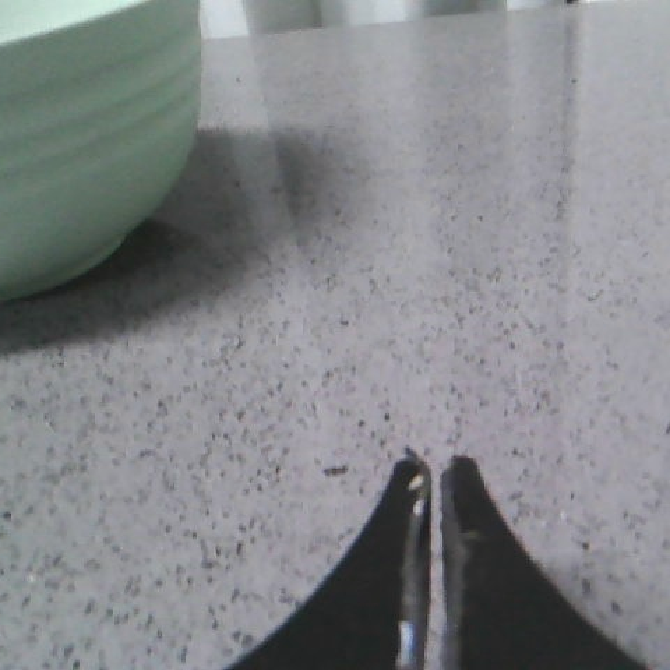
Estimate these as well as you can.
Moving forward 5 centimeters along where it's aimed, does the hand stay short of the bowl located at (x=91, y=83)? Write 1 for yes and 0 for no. 1
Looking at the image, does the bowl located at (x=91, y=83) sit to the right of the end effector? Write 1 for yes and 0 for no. 0
